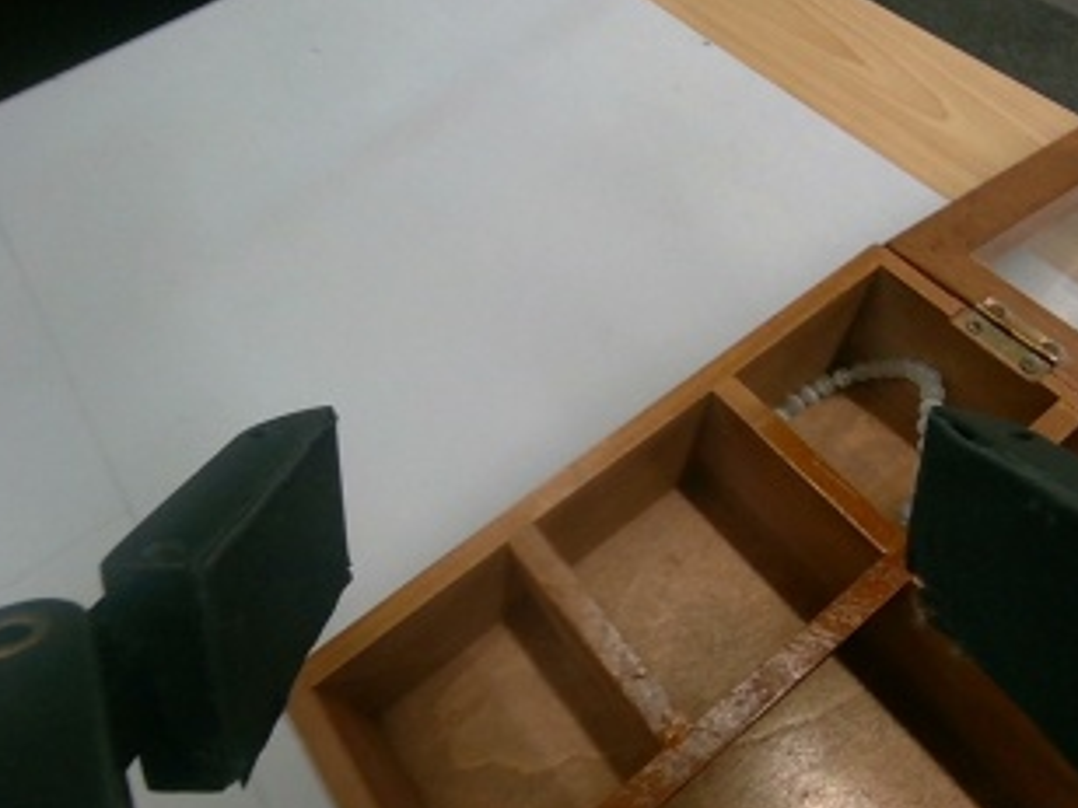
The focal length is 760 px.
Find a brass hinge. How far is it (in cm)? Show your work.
Location: (1006, 334)
Edge pixels: (974, 309), (1052, 368)
Span in the image = sqrt((1052 - 974)^2 + (368 - 309)^2) = 98 px
True span: about 2.3 cm
Distance from the camera = focal length * true span / span in the image = 760 * 2.3 / 98 = 17.8 cm
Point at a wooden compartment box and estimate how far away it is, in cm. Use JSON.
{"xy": [687, 554], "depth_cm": 22.2}
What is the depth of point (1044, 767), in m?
0.171
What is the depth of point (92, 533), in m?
0.247
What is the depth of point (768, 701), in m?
0.156
